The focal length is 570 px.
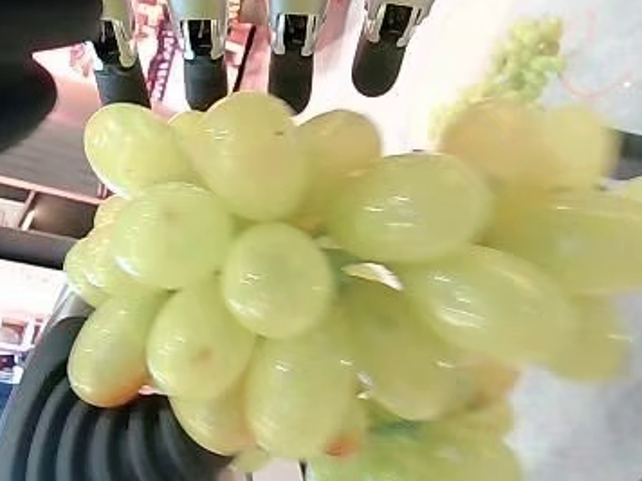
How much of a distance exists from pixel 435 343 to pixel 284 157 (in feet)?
0.143

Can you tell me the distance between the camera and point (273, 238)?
9.7 cm

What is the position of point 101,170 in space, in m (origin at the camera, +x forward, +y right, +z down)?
(0.113, -0.045, -0.015)

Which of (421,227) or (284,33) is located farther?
(284,33)

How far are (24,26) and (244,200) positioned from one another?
50 mm

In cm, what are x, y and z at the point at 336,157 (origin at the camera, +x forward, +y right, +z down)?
(10.1, 0.3, -1.5)

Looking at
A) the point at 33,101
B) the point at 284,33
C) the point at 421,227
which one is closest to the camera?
the point at 33,101

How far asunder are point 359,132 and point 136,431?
0.461 ft

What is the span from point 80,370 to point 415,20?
0.126 meters

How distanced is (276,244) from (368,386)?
3.6 centimetres

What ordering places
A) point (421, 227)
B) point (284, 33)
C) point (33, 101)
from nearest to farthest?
point (33, 101)
point (421, 227)
point (284, 33)

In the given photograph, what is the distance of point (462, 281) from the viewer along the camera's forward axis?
9.7 cm

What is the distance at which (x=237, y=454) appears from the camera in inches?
5.38

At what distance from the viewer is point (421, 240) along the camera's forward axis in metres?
0.097

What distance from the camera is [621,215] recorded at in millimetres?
95

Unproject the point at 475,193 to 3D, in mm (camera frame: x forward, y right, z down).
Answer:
(95, 25, -7)

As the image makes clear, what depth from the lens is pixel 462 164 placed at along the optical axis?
0.096 meters

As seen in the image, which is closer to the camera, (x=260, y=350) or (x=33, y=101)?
(x=33, y=101)

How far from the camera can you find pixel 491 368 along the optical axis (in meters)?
0.134

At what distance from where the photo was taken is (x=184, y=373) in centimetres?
9.7

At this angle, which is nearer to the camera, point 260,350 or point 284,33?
point 260,350

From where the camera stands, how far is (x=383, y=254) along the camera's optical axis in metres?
0.101

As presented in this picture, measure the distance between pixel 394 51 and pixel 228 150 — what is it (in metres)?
0.097
